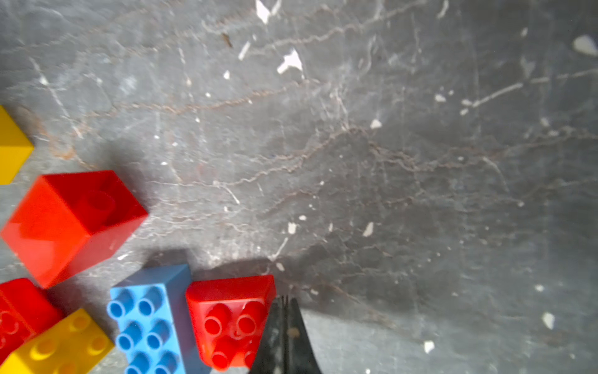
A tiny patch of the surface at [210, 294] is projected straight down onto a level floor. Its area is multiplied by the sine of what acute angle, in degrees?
11
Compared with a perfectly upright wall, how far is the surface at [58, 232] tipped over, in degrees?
88
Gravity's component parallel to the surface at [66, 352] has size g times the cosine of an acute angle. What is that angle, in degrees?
7
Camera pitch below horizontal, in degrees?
81
